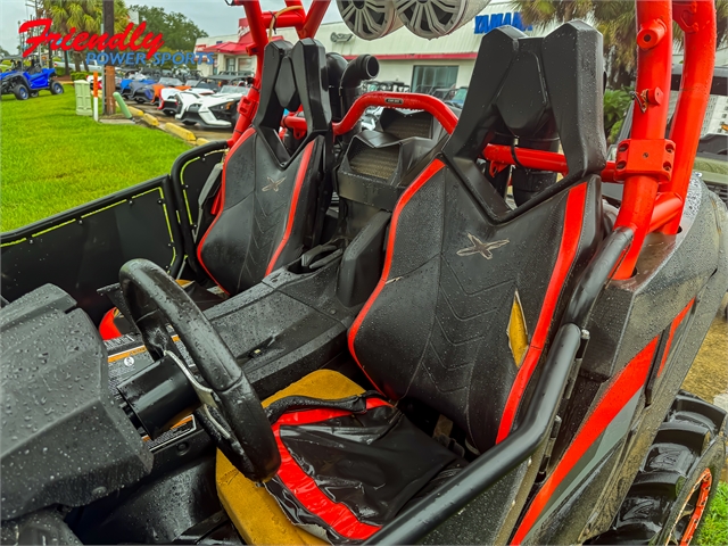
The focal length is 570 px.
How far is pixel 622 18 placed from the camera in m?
7.69

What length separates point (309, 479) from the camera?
124 centimetres

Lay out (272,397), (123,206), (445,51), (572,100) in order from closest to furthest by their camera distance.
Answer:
(572,100), (272,397), (123,206), (445,51)

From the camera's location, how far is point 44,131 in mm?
9445

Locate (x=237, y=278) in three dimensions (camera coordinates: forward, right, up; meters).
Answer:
(2.15, -0.48, -0.02)

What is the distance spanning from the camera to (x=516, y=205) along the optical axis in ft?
4.85

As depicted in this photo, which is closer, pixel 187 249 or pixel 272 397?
pixel 272 397

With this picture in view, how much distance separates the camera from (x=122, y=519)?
1191 mm

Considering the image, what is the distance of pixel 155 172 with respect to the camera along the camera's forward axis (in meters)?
6.27

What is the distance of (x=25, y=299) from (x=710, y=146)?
4643 mm

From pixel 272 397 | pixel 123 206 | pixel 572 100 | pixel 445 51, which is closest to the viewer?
pixel 572 100

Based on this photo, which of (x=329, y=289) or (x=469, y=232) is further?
(x=329, y=289)

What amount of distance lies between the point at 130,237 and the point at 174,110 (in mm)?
11478

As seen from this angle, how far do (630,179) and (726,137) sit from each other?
3780 millimetres

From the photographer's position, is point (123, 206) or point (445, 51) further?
point (445, 51)

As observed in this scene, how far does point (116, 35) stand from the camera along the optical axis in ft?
36.9

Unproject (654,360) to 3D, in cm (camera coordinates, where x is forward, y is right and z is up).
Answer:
(126, 65, -19)

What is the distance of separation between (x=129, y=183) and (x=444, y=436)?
16.8 ft

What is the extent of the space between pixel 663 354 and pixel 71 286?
199cm

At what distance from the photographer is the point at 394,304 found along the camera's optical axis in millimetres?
1469

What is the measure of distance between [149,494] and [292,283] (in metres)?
0.73

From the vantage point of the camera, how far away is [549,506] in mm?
1177

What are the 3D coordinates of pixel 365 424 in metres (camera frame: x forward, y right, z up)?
(1.44, 0.00, -0.39)
